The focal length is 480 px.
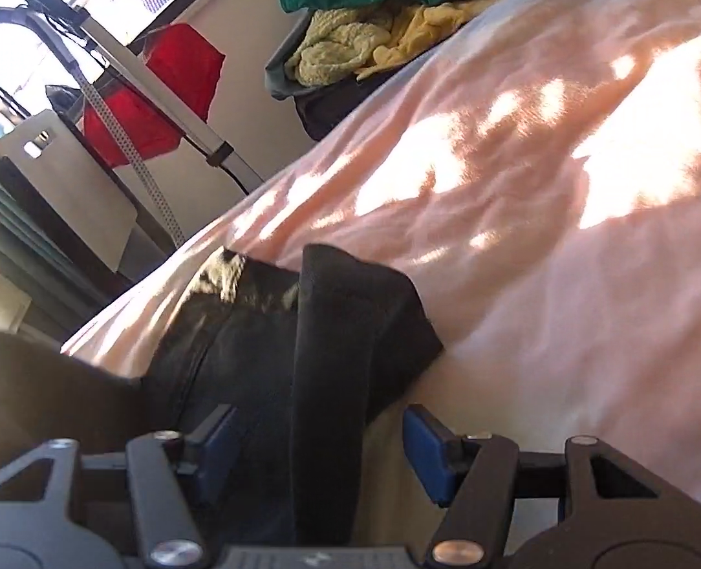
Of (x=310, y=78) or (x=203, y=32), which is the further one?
(x=203, y=32)

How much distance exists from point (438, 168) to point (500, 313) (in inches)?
4.31

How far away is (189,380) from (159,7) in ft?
4.933

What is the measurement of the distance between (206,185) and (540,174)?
1.316 meters

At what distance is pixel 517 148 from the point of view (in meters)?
0.254

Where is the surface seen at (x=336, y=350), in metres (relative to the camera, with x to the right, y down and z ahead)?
(-0.006, 0.026, 0.194)

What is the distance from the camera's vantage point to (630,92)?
0.743 feet

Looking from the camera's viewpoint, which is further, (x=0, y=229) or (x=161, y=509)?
(x=0, y=229)

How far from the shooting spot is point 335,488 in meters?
0.177

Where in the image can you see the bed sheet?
(603, 211)

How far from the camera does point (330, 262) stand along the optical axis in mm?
222

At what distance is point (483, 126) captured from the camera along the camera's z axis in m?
0.276

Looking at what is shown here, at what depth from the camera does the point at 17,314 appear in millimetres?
1342

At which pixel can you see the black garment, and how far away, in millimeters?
(344,353), 193 millimeters

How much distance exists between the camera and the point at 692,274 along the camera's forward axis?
0.512ft

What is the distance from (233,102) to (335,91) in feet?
1.520

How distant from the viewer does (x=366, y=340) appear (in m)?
0.199

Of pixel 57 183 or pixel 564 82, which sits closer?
pixel 564 82

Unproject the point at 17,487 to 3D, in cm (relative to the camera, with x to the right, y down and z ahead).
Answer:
(-5.9, 3.6, 6.5)
